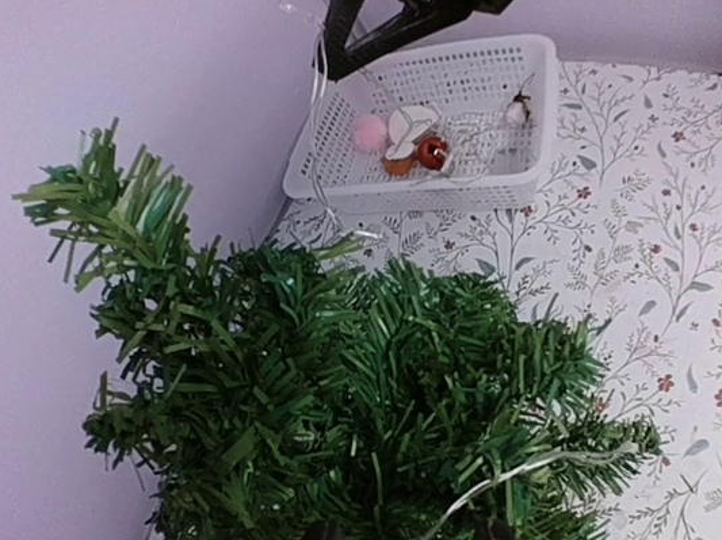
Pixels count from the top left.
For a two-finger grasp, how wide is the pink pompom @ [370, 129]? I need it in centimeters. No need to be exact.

Approx. 5 centimeters.

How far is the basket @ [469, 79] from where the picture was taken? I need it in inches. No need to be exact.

Approx. 24 inches.

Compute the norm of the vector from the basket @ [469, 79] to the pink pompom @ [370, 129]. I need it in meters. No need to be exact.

Approx. 0.17 meters.

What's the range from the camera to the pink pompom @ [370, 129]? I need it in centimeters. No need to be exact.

Approx. 66 centimeters.

